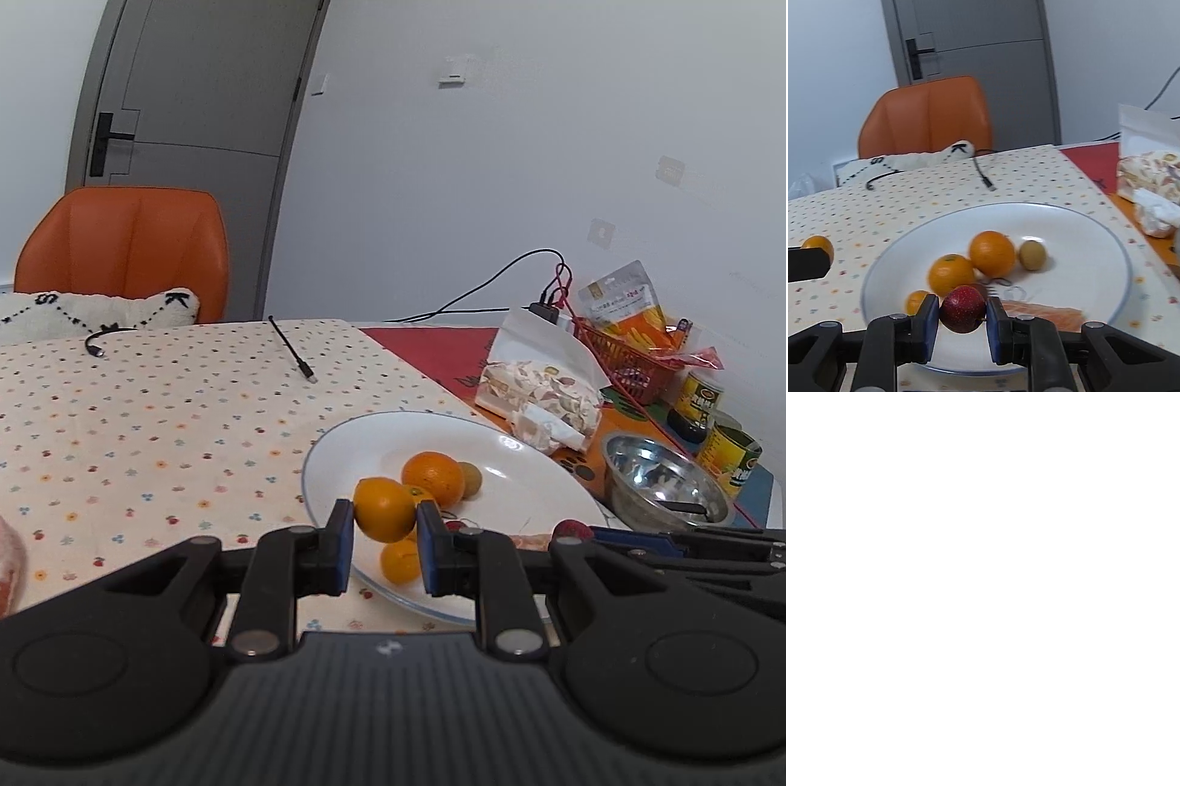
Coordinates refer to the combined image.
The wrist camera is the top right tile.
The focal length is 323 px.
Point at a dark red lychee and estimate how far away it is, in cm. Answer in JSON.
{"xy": [963, 309], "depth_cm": 12.5}
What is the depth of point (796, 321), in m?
0.28
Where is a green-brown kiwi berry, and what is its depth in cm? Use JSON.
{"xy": [1032, 255], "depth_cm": 27.0}
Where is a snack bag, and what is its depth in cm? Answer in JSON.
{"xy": [1171, 183], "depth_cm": 29.8}
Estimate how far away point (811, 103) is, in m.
1.63
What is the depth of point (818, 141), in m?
1.74
